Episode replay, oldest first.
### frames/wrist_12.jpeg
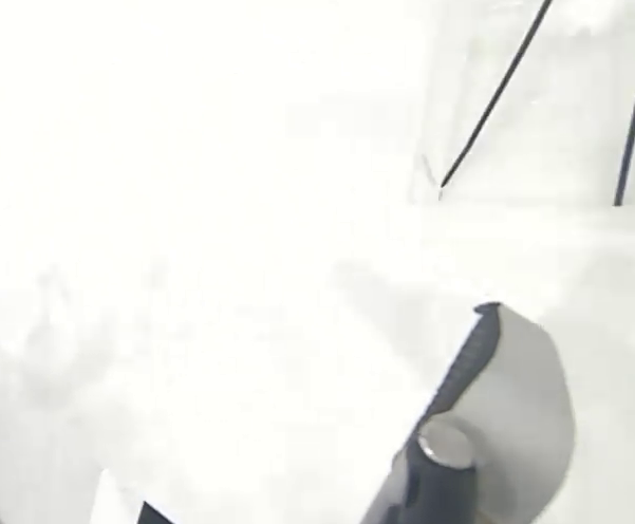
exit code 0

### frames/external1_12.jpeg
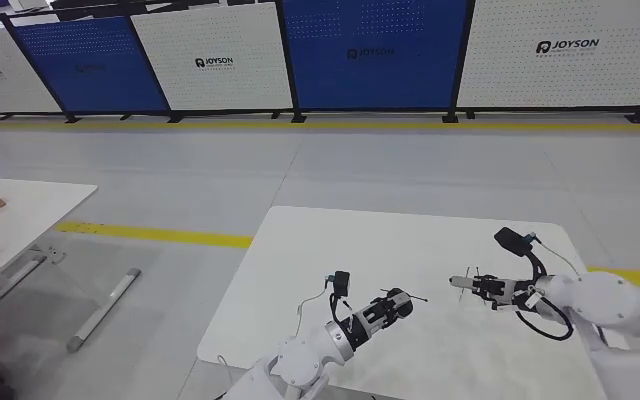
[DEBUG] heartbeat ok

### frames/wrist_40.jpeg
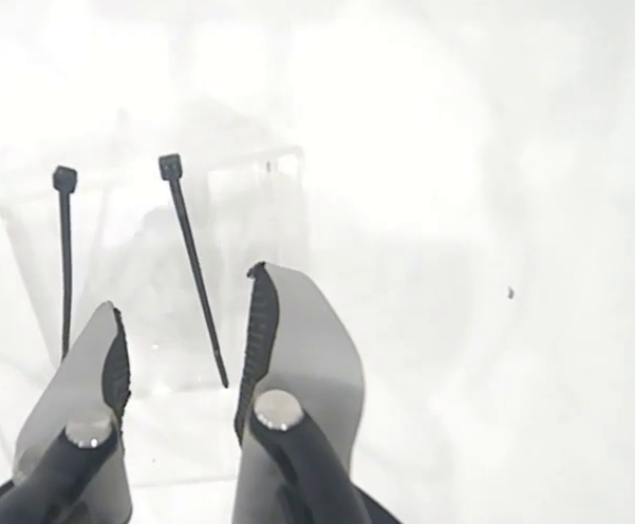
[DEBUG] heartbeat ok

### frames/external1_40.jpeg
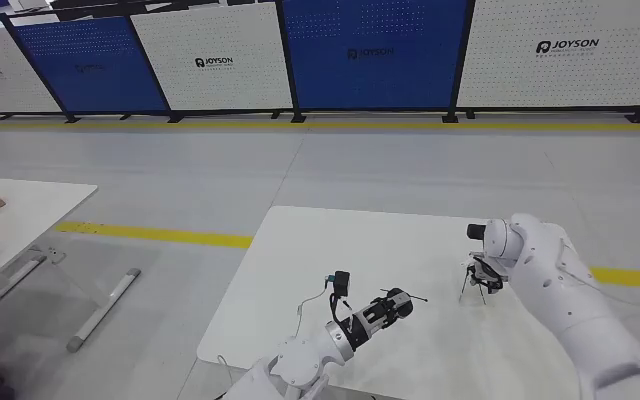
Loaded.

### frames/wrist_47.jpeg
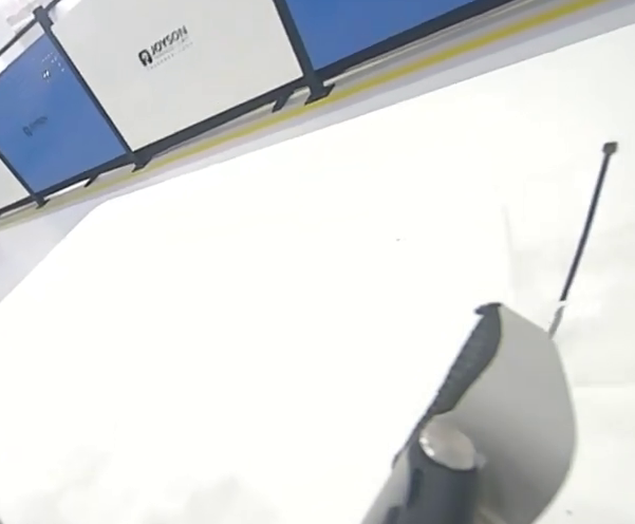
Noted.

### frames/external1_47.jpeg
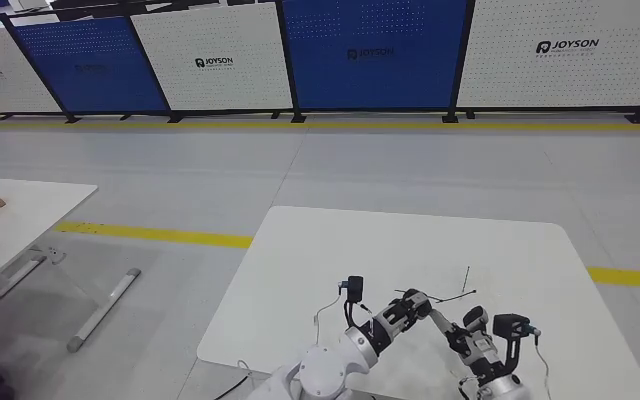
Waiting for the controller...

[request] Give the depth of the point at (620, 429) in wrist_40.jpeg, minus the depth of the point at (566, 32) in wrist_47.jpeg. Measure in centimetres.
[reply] -140.2 cm.
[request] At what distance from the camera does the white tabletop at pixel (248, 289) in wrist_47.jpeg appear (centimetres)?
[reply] About 35.5 cm.
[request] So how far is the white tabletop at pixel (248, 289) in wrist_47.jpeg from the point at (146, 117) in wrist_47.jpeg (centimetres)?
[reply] About 233.9 cm.
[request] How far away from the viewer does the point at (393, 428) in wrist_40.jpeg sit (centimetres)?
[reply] About 18.5 cm.
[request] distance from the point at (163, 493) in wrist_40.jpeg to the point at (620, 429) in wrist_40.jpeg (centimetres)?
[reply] About 17.9 cm.
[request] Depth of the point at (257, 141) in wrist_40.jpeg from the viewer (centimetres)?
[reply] About 13.7 cm.
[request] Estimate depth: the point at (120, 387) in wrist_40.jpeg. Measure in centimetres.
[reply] About 9.5 cm.
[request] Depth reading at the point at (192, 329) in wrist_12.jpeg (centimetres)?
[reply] About 30.7 cm.
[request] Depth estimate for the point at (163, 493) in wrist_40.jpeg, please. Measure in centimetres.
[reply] About 18.3 cm.
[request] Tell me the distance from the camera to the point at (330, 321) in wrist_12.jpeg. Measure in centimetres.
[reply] About 26.6 cm.
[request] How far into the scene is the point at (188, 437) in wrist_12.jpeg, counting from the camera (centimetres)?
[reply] About 30.8 cm.
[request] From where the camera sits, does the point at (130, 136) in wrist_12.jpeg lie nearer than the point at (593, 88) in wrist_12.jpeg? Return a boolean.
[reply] False
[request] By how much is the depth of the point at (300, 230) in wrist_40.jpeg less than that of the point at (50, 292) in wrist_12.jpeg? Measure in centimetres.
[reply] 21.7 cm.
